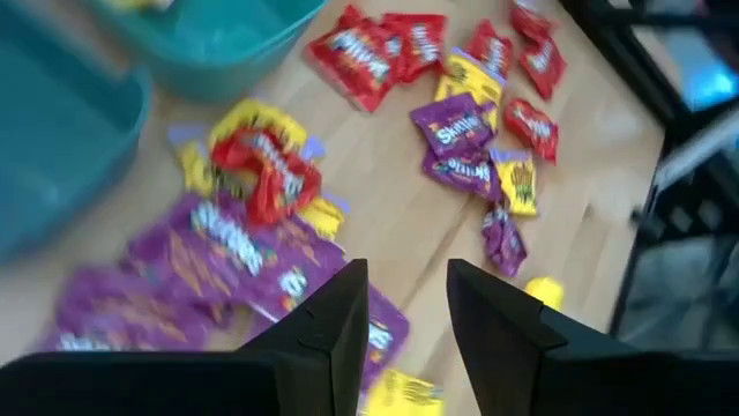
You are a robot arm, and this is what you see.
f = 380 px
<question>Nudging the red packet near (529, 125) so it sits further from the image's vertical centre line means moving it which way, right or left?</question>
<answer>right</answer>
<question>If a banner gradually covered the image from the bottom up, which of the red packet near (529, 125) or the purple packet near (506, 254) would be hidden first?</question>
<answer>the purple packet</answer>
